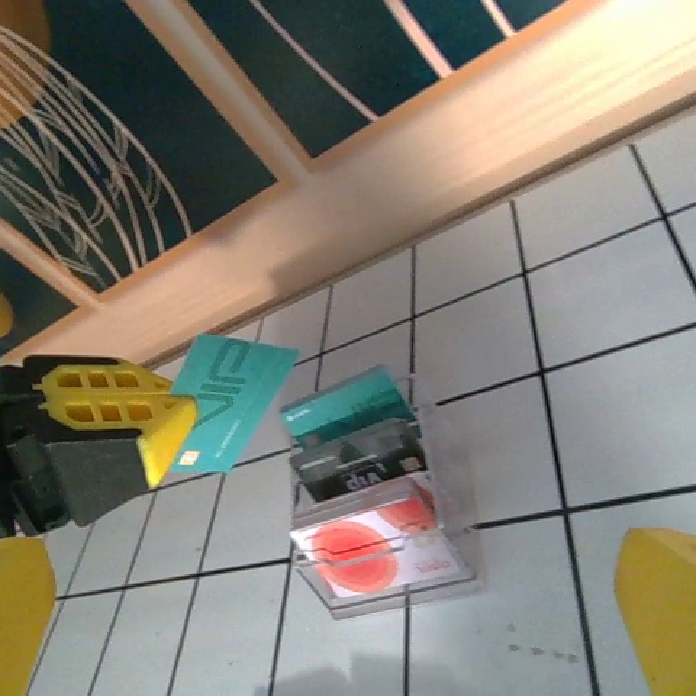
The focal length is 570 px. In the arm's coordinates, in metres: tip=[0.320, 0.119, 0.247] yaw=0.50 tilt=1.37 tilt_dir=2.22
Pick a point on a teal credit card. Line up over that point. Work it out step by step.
Teal credit card: at (234, 402)
Going straight down, the gripper lands: below the image
Error right in the image: about -0.096 m
Error up in the image: about 0.143 m
Image right, in the arm's axes = (cos(yaw), sin(yaw)) = (cos(0.50), sin(0.50)) = (0.878, 0.479)
Image up, in the arm's axes = (-sin(yaw), cos(yaw)) = (-0.479, 0.878)
Move = error right * image right + error up * image up = -0.096 * (0.878, 0.479) + 0.143 * (-0.479, 0.878) = (-0.153, 0.080) m
Target = tip + move = (0.320, 0.119) + (-0.153, 0.080) = (0.167, 0.199) m
Distance to move = sqrt((-0.153)^2 + 0.080^2) = 0.173 m
Lined up to begin with (within 0.02 m)? 0.173 >= 0.02, so no
